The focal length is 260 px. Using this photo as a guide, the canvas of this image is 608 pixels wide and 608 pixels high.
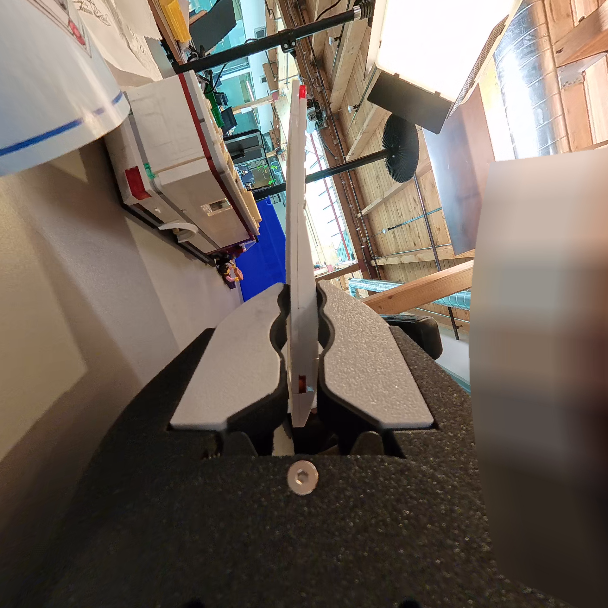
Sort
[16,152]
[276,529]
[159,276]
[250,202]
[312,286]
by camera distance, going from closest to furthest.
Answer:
[276,529]
[16,152]
[312,286]
[159,276]
[250,202]

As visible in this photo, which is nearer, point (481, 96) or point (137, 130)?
point (137, 130)

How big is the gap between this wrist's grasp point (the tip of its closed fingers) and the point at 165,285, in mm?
99

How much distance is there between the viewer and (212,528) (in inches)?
1.70

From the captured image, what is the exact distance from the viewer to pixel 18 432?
67mm

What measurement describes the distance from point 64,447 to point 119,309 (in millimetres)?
62

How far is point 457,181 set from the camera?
6.927 ft

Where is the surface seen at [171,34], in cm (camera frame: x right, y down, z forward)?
(-86.3, -176.1, 166.4)

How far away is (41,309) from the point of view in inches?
3.31

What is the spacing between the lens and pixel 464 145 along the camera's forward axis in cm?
207.8

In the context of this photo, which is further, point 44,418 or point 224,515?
point 44,418

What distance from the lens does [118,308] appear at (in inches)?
4.70

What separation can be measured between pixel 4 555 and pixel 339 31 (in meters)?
6.870

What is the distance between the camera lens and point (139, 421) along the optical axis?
0.208ft

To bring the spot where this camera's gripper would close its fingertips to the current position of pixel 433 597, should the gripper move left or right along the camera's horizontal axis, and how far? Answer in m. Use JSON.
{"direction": "right", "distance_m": 0.019}

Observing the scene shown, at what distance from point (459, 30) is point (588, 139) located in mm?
2375

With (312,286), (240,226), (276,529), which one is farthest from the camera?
(240,226)

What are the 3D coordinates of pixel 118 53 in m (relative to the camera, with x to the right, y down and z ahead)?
(-0.122, -0.165, 0.168)

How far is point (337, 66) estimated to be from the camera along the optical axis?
464.3 centimetres

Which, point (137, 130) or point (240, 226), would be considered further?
point (240, 226)

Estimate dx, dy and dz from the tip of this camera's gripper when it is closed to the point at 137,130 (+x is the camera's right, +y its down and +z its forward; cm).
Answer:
(-9.7, -9.1, 0.5)

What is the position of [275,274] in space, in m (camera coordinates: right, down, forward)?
(-0.048, -0.050, 0.427)

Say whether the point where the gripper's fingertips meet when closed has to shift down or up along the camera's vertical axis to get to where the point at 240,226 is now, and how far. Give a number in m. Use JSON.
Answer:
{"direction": "up", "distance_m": 0.059}

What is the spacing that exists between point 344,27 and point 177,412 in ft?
21.462

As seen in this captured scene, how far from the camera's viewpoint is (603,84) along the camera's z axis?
1769 millimetres

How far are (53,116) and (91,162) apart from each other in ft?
0.285
